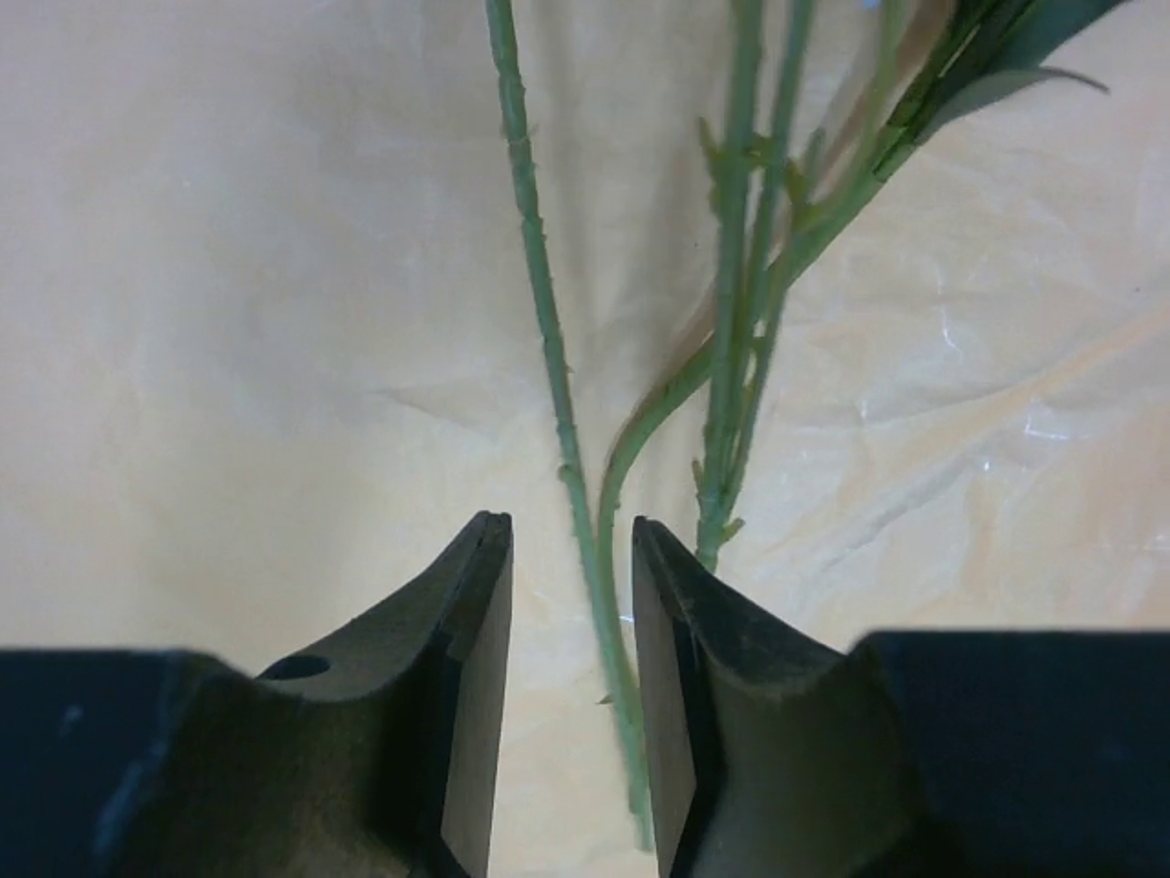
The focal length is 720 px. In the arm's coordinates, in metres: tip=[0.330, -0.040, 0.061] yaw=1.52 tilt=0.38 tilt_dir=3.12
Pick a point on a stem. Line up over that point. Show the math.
Stem: at (618, 675)
Spot straight below the gripper: (574, 428)
Gap right in the image ≈ 0.014 m
Gap up in the image ≈ -0.094 m
Image right, in the arm's axes = (cos(yaw), sin(yaw)) = (cos(1.52), sin(1.52)) = (0.051, 0.999)
Image up, in the arm's axes = (-sin(yaw), cos(yaw)) = (-0.999, 0.051)
Move = gap right × image right + gap up × image up = 0.014 × (0.051, 0.999) + (-0.094) × (-0.999, 0.051) = (0.095, 0.009) m
Goal = tip + move = (0.330, -0.040) + (0.095, 0.009) = (0.425, -0.031) m
Distance to move = √(0.095² + 0.009²) = 0.095 m
Lined up already (within 0.02 m)? 0.095 ≥ 0.02, so no
